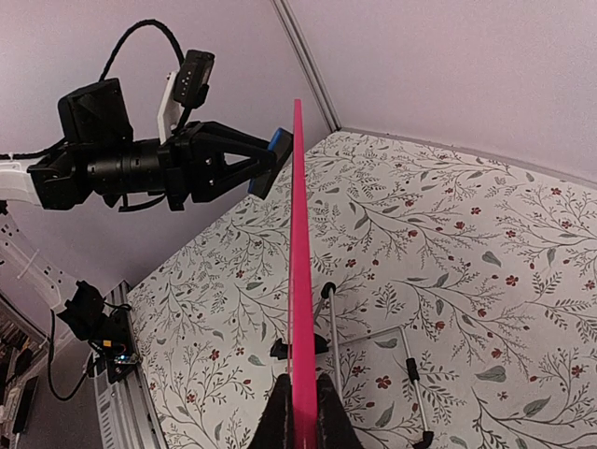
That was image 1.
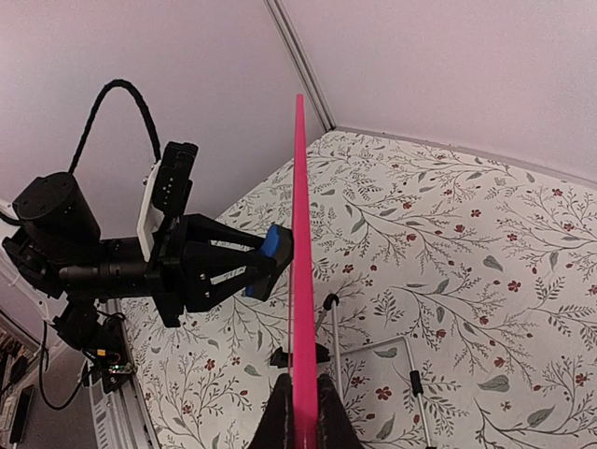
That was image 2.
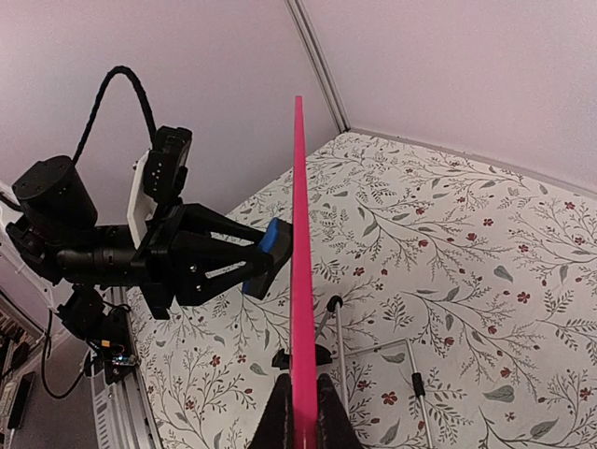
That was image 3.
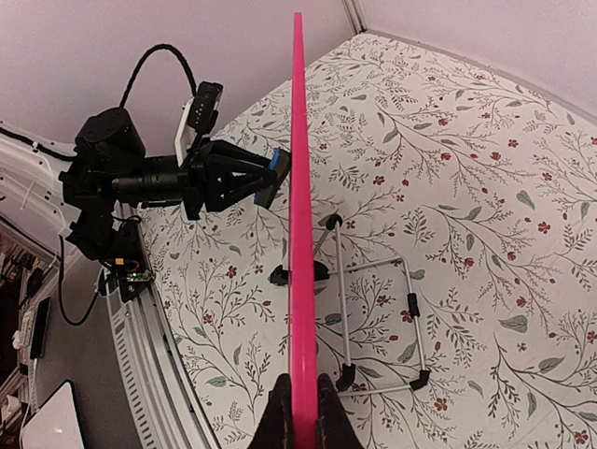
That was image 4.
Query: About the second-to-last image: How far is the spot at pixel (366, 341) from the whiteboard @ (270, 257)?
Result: 19.2 centimeters
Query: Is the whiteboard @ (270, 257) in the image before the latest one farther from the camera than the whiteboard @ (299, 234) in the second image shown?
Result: yes
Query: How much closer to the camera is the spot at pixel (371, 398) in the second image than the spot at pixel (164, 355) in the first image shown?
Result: 17.3 centimeters
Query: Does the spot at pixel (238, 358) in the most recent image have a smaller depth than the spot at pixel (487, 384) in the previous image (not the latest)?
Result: no
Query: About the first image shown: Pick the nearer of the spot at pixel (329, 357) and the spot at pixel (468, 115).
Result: the spot at pixel (329, 357)
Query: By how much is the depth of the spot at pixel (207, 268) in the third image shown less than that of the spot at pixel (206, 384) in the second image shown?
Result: 14.6 centimeters
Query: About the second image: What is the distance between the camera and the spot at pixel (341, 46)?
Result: 64.9 centimeters
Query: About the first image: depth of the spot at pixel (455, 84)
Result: 51.0 centimeters
